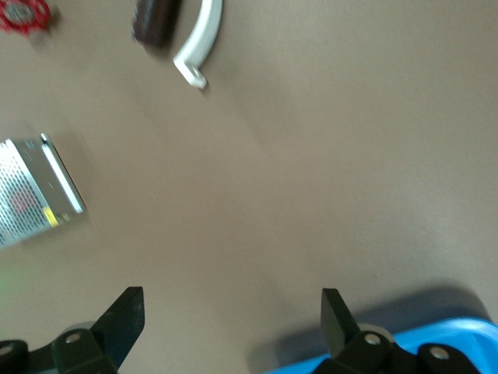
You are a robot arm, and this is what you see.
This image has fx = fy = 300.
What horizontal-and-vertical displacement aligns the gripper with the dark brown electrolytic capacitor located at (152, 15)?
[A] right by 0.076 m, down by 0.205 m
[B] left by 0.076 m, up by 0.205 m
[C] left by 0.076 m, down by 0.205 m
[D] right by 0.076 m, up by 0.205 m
B
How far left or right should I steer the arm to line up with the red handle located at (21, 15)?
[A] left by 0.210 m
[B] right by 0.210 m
A
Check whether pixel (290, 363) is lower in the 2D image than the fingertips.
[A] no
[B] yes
B
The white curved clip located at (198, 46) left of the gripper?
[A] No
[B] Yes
B
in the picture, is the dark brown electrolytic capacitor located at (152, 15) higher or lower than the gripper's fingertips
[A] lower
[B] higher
B
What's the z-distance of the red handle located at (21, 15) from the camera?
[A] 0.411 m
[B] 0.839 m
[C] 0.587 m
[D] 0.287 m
D
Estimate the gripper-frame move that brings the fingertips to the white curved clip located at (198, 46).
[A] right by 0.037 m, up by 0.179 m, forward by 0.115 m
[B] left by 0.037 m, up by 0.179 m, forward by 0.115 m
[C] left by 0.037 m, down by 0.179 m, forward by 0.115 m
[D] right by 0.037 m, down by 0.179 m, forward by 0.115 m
B
